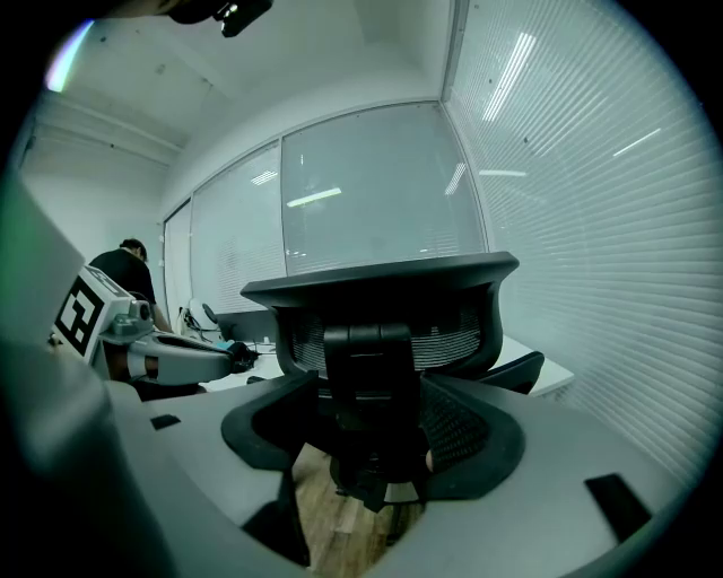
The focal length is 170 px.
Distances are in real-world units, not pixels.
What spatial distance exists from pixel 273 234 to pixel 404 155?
1.057 metres

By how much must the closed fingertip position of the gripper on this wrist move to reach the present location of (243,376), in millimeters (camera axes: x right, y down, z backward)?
(-563, 369, -557)

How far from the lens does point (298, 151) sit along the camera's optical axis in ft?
3.541

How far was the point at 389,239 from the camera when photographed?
0.980 m

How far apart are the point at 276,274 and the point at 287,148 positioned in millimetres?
1050

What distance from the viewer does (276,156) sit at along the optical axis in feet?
3.656

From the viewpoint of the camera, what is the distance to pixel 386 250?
0.985 m

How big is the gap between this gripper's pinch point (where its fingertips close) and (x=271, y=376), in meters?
0.782

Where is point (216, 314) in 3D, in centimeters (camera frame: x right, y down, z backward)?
(-130.2, 23.4, -123.6)

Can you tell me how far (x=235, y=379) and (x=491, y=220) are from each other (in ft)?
5.077

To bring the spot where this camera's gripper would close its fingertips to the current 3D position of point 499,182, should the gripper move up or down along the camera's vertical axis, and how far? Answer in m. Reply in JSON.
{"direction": "up", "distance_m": 0.573}

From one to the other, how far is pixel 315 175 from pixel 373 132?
0.524 m

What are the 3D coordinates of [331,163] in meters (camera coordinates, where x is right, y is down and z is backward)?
(-0.220, -0.880, -1.033)

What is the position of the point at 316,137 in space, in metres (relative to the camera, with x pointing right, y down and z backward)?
(-0.359, -1.178, -1.050)

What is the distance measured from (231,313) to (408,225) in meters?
1.500

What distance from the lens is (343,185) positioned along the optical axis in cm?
102.1

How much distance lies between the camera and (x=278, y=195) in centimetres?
111.1

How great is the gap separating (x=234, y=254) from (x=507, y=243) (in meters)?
1.867

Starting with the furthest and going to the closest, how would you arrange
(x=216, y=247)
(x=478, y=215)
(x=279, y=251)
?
(x=216, y=247), (x=279, y=251), (x=478, y=215)

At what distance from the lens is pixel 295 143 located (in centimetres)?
108.4

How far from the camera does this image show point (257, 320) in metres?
1.147

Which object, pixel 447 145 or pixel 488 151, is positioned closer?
pixel 488 151

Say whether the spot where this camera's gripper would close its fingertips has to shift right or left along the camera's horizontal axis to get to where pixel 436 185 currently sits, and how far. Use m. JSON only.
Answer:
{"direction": "right", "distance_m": 0.462}

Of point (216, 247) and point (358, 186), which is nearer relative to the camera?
point (358, 186)

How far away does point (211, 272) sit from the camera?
1.295 m

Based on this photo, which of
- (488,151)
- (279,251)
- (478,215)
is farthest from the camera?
(279,251)

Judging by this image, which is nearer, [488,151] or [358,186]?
[488,151]
